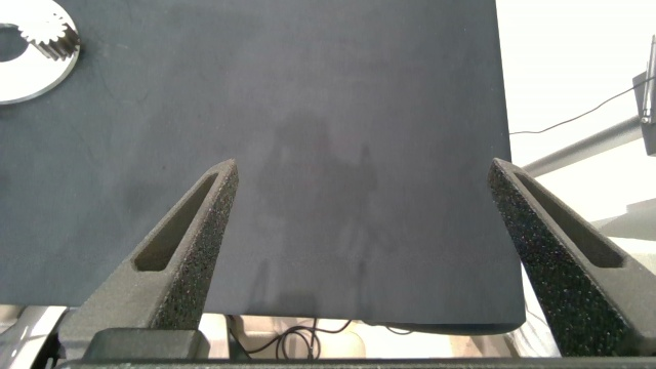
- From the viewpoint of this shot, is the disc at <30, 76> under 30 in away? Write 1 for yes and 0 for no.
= 1
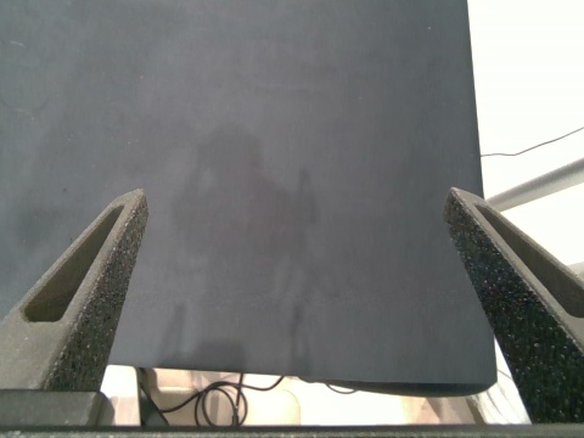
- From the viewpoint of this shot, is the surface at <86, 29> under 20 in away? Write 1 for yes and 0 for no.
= 1
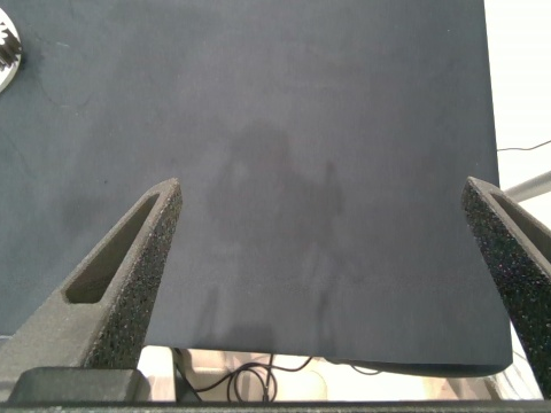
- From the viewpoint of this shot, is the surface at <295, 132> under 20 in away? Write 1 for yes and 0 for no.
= 1
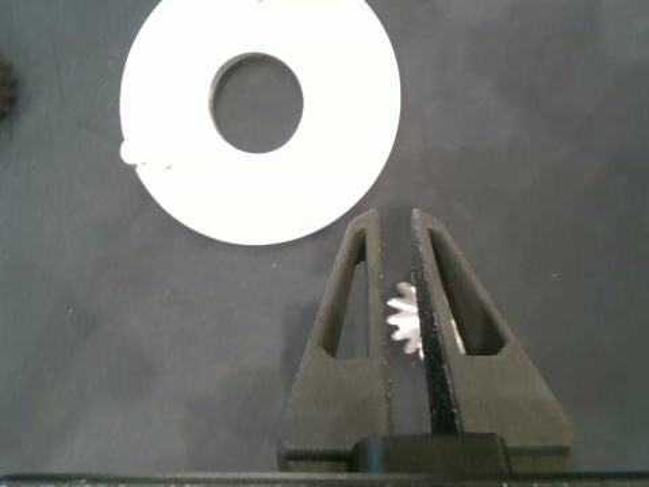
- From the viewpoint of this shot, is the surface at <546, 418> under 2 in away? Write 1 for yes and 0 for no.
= 0
